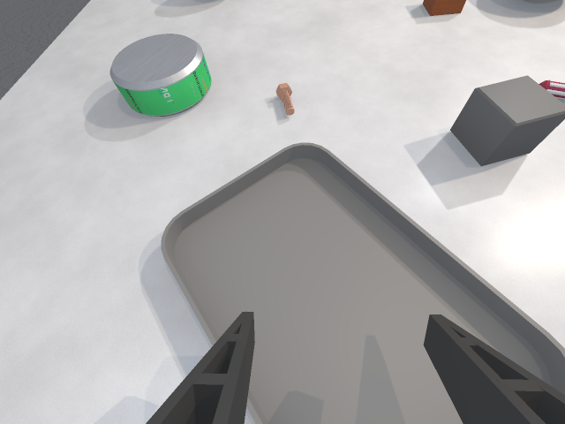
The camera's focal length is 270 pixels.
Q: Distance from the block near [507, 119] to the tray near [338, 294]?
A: 15.3 centimetres
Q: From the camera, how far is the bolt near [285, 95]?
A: 24.3 centimetres
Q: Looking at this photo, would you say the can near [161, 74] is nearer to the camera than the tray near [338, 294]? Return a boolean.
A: False
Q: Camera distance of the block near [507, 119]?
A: 17.0 centimetres
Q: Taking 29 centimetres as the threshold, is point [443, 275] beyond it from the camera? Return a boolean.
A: False
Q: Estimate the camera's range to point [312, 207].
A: 18.9 centimetres
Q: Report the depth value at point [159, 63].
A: 23.8 centimetres
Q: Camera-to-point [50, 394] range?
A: 14.5 centimetres
